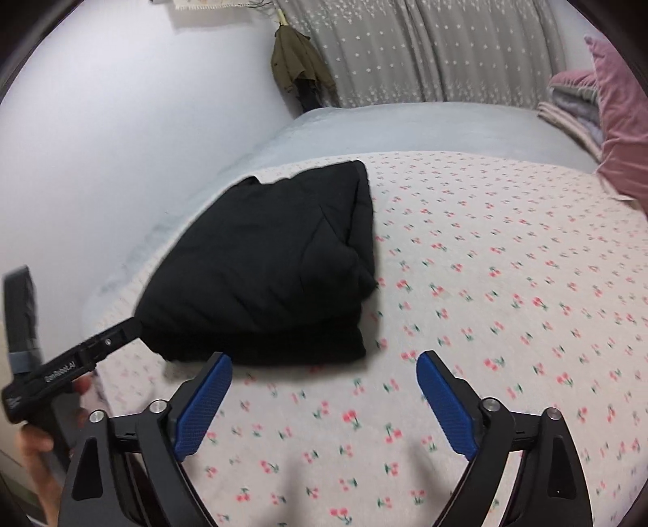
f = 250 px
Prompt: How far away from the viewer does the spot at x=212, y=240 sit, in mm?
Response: The depth is 285 mm.

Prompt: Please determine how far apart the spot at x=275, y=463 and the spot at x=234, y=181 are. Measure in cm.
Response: Straight line: 81.5 cm.

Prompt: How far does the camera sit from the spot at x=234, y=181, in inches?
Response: About 29.8 in.

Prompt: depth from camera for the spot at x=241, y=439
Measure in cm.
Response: 19.6 cm, roughly.

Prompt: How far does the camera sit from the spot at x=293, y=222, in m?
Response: 0.247 m, roughly.

